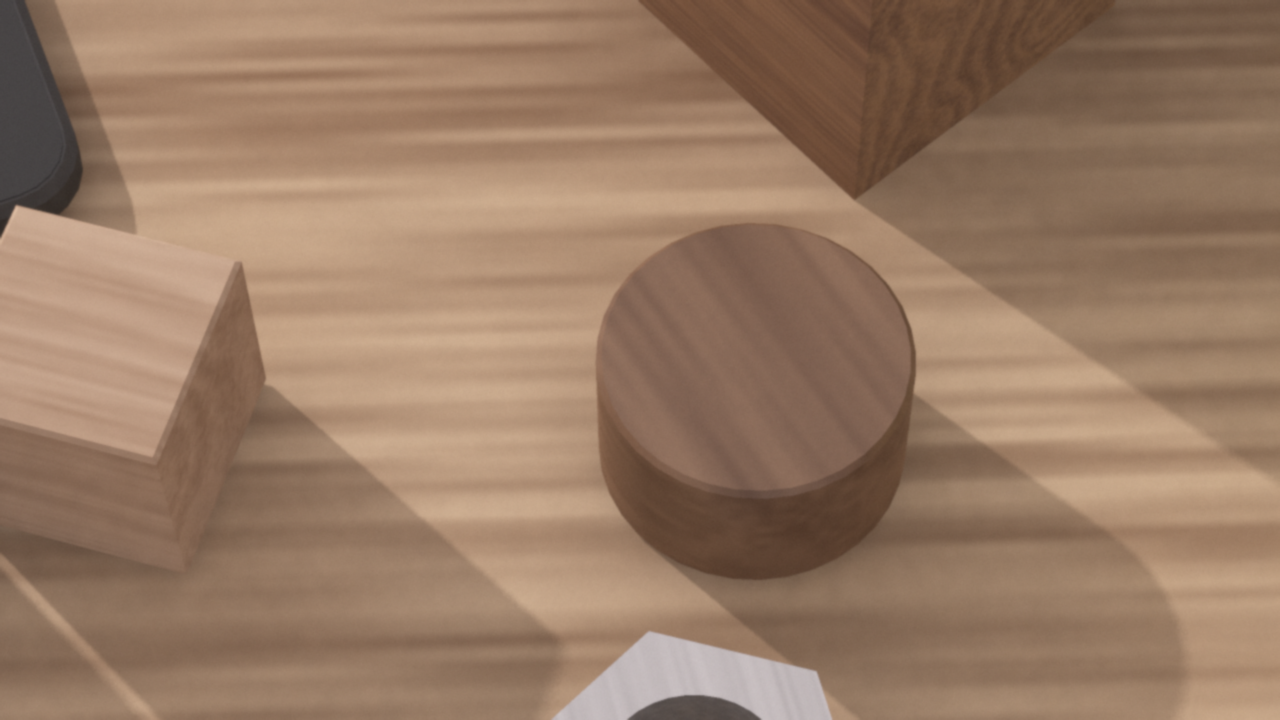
If I drew a straight line from the cylinder at (754, 400) to the block at (119, 386), how long would it be?
A: 8.3 centimeters B: 18.0 centimeters C: 39.0 centimeters
Answer: A
What is the true 3D distance from the surface at (867, 407) to the surface at (770, 18)?
A: 4.4 centimeters B: 6.5 centimeters
Answer: B
Need depth of the cylinder at (754, 400) from the camera.
A: 10.8 centimeters B: 43.2 centimeters C: 21.6 centimeters
Answer: B
Is distance camera to the block at (119, 386) smaller than 17 centimeters?
A: No B: Yes
Answer: A
Need depth of the surface at (867, 407) from the camera.
A: 28.0 centimeters B: 43.1 centimeters
Answer: B
what depth is the surface at (453, 408) at
A: 46.1 centimeters B: 27.5 centimeters
Answer: A
Quick one: depth of the surface at (637, 514)?
A: 44.4 centimeters B: 198.6 centimeters C: 93.9 centimeters
Answer: A
